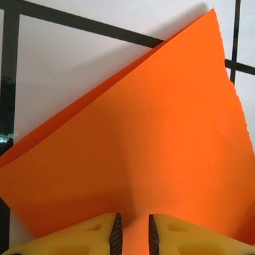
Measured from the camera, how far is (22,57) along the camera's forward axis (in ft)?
0.24

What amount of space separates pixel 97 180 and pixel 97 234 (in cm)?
1.8

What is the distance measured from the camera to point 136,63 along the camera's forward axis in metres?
0.10

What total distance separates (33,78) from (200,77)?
6.8 cm

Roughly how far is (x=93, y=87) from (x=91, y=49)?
0.040 ft

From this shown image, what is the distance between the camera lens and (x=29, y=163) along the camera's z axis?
0.07 m

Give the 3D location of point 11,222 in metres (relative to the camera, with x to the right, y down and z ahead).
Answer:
(-0.033, 0.027, 0.075)

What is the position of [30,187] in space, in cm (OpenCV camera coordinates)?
(-2.7, 1.7, 7.5)

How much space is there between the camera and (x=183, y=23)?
107 mm

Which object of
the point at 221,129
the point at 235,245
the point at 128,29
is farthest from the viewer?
the point at 221,129

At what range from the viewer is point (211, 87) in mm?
116

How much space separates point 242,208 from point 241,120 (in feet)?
0.15

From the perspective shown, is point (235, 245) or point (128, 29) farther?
point (128, 29)

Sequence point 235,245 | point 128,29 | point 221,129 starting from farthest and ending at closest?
point 221,129
point 128,29
point 235,245

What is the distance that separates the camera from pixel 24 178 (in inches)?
2.92

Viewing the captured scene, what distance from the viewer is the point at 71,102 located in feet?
0.27

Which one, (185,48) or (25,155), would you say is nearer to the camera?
(25,155)

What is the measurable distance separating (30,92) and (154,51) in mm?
48

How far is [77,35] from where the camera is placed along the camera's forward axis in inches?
3.25

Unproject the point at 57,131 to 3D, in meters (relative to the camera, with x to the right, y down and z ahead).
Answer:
(-0.020, 0.001, 0.078)

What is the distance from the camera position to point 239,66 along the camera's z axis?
5.13 inches

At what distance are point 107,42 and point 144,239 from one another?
2.88 inches
